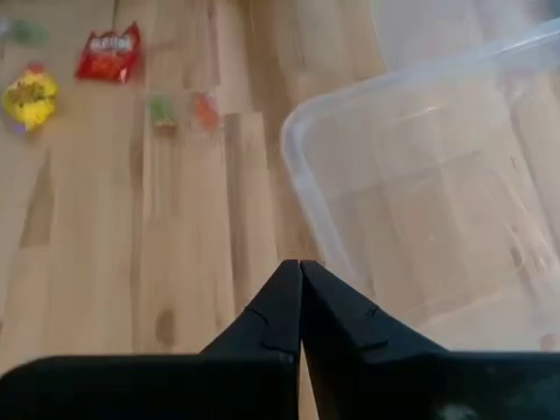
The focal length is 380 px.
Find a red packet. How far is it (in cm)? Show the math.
Pixel: (111, 56)
Opposite edges: (85, 48), (139, 54)
Size in the image = √((139 − 85)² + (54 − 48)²) = 54 px
Physical size ≈ 7.0 cm
Depth = focal length × physical size ÷ size in the image = 380 × 7.0 ÷ 54 = 49.3 cm
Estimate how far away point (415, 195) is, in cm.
38.7
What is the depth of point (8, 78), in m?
0.456
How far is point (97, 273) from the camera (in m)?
0.370
